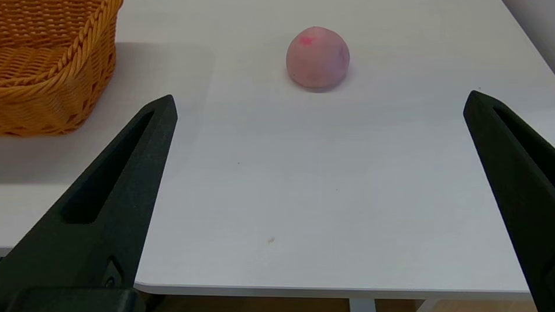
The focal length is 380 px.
Tell me how far into the scene the peach at column 317, row 58 sits, measured from the camera. (Unit: cm) Number only.
35.0
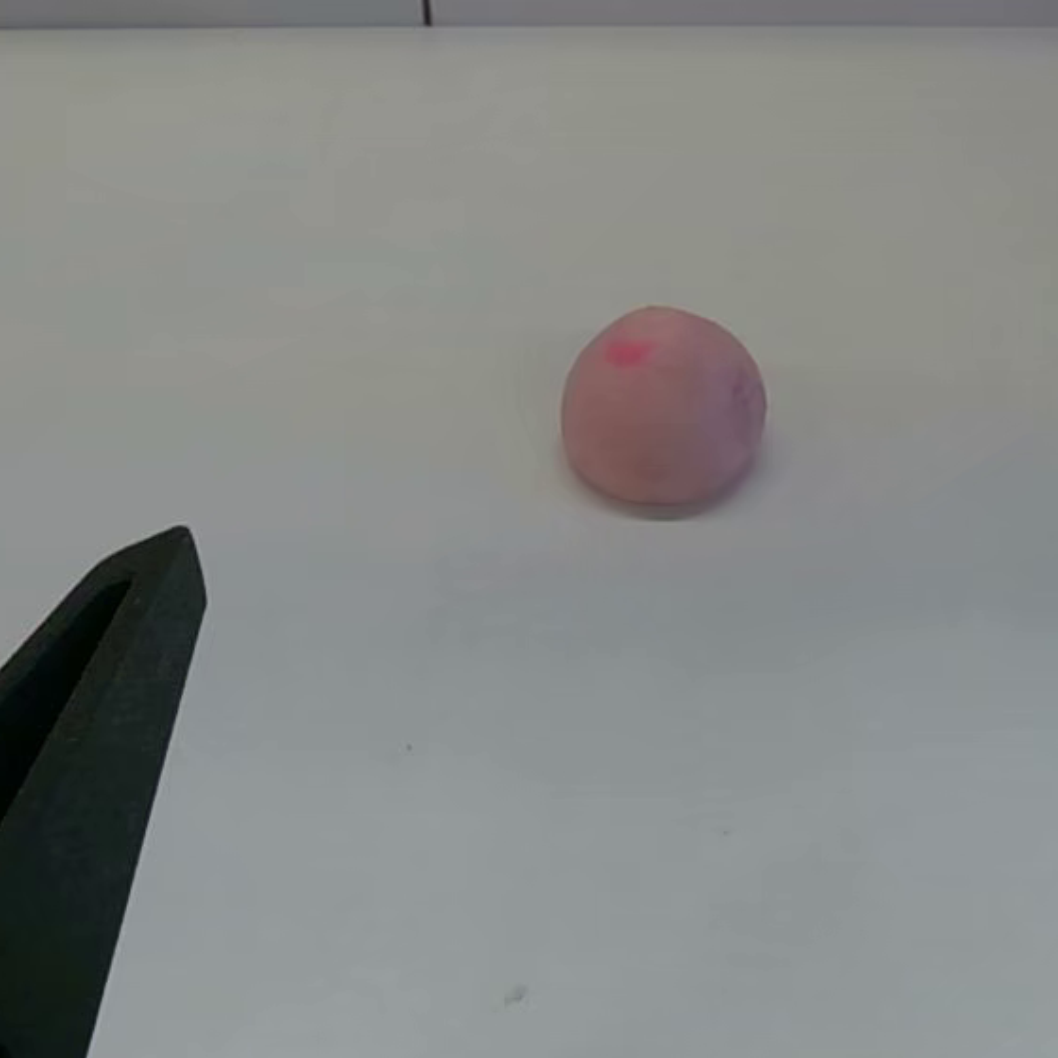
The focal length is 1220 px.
Tell me how far into the scene the peach at column 662, row 410 sits, measured from the camera. (Unit: cm) Number only.
34.9
